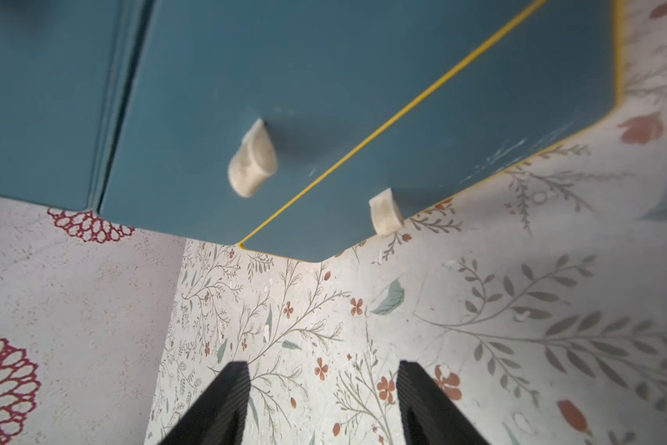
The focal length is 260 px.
Prompt: How broad is the cream handle? Use millimetres. Leave out the unit.
Response: 19

Prompt: How much distance separates the camera from the cream handle? Use millimetres. Leave out the unit.
Response: 80

